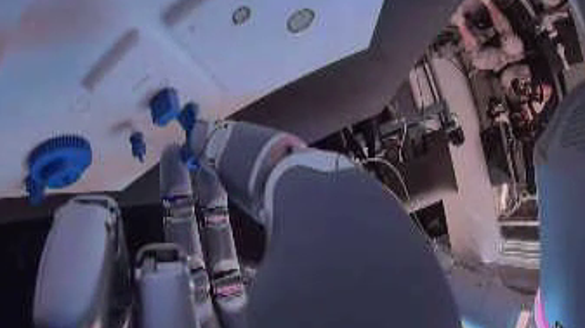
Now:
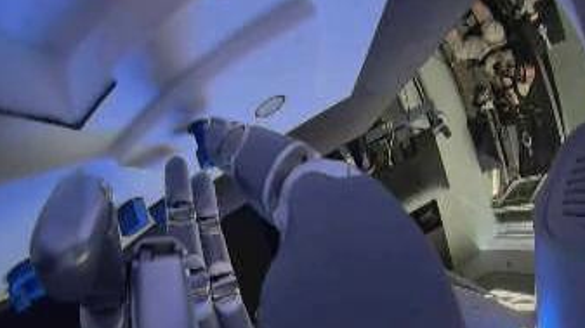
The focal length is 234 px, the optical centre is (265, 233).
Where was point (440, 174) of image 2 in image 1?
[449, 176]
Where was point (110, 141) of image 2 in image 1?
[168, 1]
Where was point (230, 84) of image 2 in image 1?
out of view
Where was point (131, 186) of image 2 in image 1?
[169, 69]
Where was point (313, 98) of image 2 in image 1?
[335, 34]
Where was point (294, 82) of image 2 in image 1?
[321, 5]
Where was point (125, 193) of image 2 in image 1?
[162, 76]
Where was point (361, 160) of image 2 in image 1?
[373, 142]
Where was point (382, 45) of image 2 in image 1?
out of view
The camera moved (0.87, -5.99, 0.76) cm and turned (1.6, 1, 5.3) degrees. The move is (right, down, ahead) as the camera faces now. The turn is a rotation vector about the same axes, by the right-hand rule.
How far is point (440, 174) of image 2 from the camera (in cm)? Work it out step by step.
In image 1: (449, 176)
Lens distortion: too large to triangulate
Depth ≈ 120.0 cm
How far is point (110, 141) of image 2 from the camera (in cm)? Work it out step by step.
In image 1: (168, 1)
Lens distortion: too large to triangulate
Depth ≈ 9.2 cm
